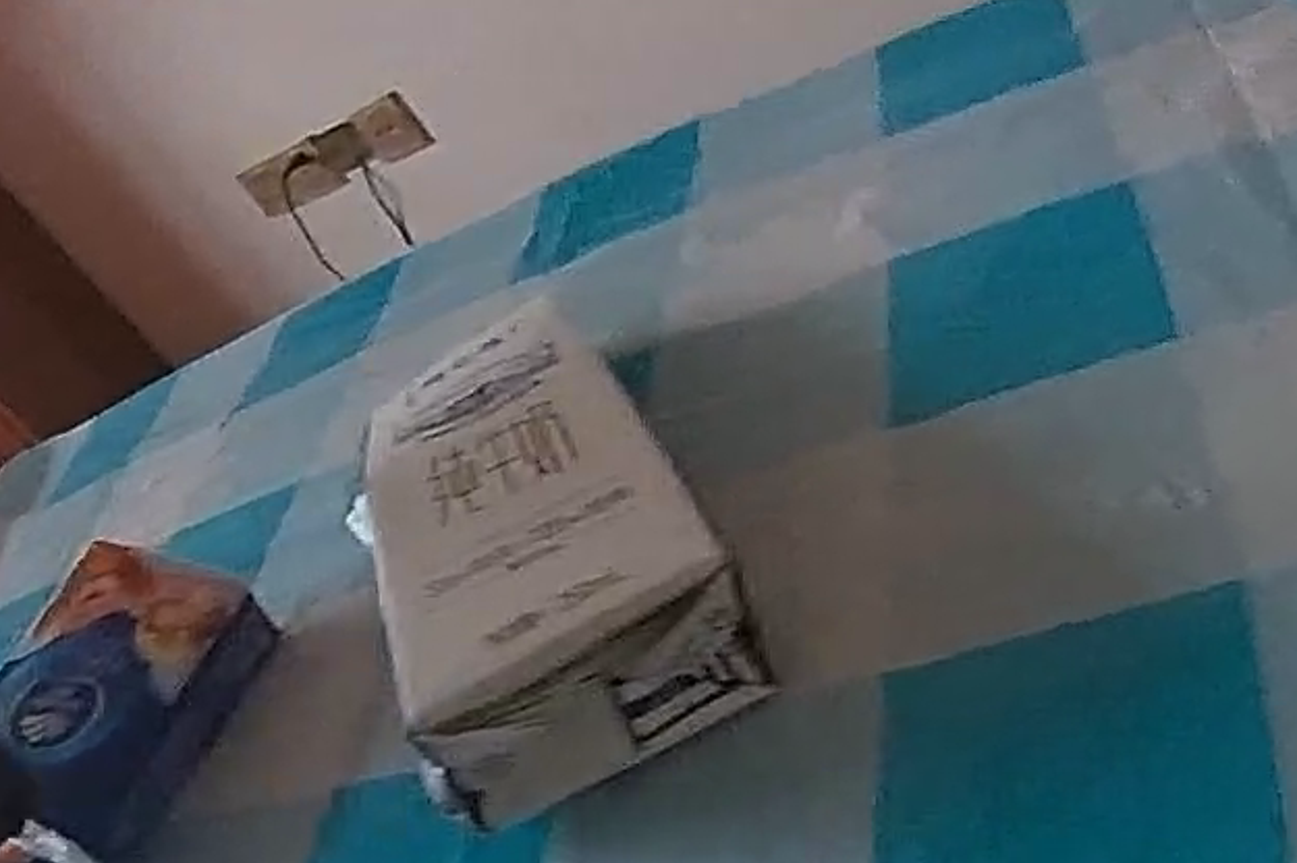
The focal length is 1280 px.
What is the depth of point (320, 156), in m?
1.710
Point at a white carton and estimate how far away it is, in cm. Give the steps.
Position in the image: (557, 592)
Edge pixels: (389, 631), (681, 486)
Apparent span = √((681 - 389)² + (631 - 486)²) = 326 px
True span ≈ 5.1 cm
Distance = focal length · true span / apparent span = 1280 · 5.1 / 326 = 20.0 cm
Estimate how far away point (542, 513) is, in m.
0.209
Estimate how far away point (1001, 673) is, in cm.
17.5
